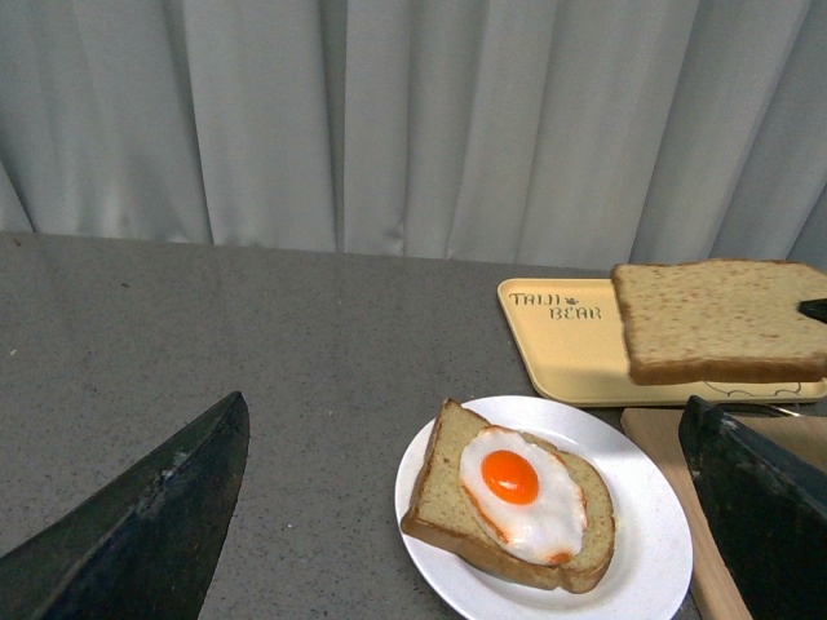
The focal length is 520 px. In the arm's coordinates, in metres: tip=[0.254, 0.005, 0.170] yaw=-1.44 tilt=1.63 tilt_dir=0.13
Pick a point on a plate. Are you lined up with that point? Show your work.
Plate: at (646, 544)
Going straight down, the gripper lands: below the image
Error right in the image ≈ 0.157 m
Error up in the image ≈ 0.161 m
Image right, in the arm's axes = (cos(yaw), sin(yaw)) = (cos(-1.44), sin(-1.44)) = (0.130, -0.991)
Image up, in the arm's axes = (-sin(yaw), cos(yaw)) = (0.991, 0.130)
Move = error right × image right + error up × image up = 0.157 × (0.130, -0.991) + 0.161 × (0.991, 0.130) = (0.180, -0.135) m
Target = tip + move = (0.254, 0.005) + (0.180, -0.135) = (0.434, -0.130) m
Distance to move = √(0.180² + (-0.135)²) = 0.225 m
Lined up (within 0.02 m)? 0.225 ≥ 0.02, so no
